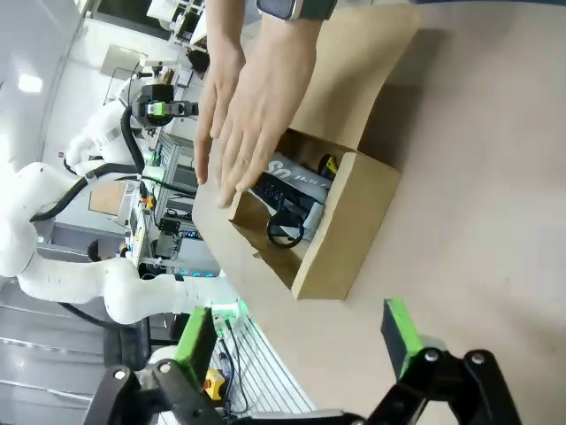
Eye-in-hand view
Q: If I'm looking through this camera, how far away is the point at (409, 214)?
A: Close to 30.7 centimeters.
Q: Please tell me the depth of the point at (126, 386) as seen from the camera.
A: It's roughly 8.5 centimeters from the lens.
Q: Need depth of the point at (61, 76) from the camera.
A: Looks like 337.2 centimeters.
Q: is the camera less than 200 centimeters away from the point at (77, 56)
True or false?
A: false
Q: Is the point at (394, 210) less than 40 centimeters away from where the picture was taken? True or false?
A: true
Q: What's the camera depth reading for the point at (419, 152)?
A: Looks like 30.2 centimeters.
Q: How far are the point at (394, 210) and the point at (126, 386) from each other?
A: Around 29.8 centimeters.
